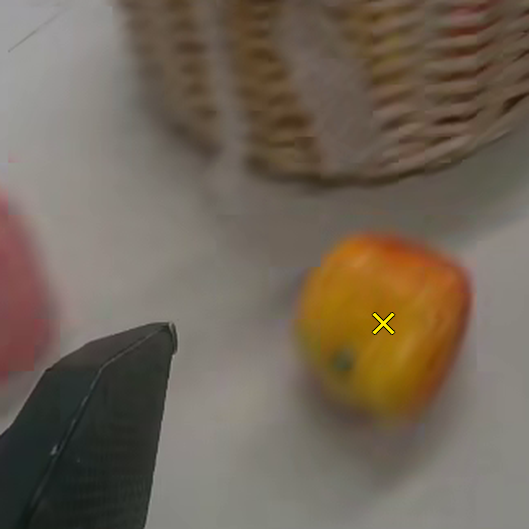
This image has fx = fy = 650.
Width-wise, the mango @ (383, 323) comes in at 2 in.
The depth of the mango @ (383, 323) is 7 in.
